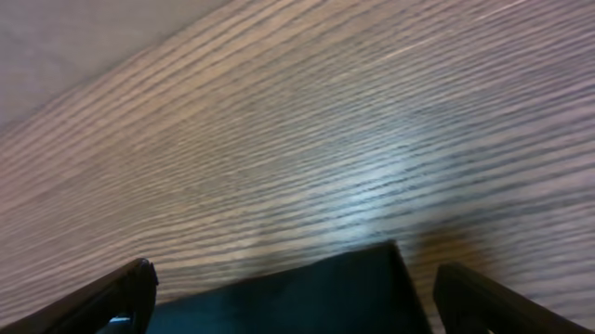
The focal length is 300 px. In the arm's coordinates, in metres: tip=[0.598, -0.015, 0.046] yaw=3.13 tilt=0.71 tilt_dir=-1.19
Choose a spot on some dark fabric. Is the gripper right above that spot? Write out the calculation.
Dark fabric: at (346, 295)
Where the gripper would land: (327, 262)
Error right in the image ≈ 0.009 m
Error up in the image ≈ -0.014 m
Image right, in the arm's axes = (cos(yaw), sin(yaw)) = (cos(3.13), sin(3.13)) = (-1.000, 0.012)
Image up, in the arm's axes = (-sin(yaw), cos(yaw)) = (-0.012, -1.000)
Move = error right · image right + error up · image up = 0.009 · (-1.000, 0.012) + (-0.014) · (-0.012, -1.000) = (-0.009, 0.014) m
New position = tip + move = (0.598, -0.015) + (-0.009, 0.014) = (0.589, -0.001) m
Length of the move = √((-0.009)² + 0.014²) = 0.017 m
Lined up (within 0.02 m)? 0.017 < 0.02, so yes
